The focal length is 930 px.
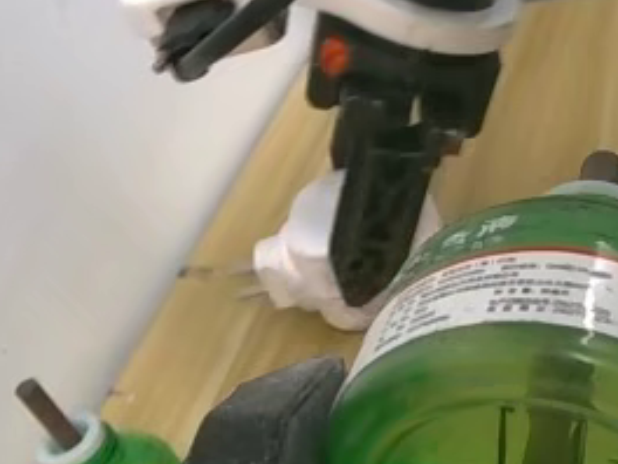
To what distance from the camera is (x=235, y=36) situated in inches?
9.89

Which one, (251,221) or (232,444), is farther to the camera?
(251,221)

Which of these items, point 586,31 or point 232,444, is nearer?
point 232,444

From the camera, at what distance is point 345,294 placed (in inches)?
13.57

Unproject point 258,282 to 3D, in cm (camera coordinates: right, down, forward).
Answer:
(-2.1, 2.3, 42.2)

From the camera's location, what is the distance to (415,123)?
285 mm

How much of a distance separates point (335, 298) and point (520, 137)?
131mm

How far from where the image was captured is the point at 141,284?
0.43 meters

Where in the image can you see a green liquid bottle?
(551, 446)

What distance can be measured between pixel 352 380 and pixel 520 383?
18mm

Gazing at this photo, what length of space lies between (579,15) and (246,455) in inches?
18.11

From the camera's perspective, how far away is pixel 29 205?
1.237 feet

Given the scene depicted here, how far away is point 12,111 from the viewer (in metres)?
0.37

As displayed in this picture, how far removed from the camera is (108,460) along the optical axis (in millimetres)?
290

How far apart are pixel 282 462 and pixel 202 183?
0.40 meters

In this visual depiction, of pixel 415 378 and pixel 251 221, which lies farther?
pixel 251 221

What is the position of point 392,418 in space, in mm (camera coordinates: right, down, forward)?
(8, 17, 83)

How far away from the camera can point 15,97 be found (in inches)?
14.80
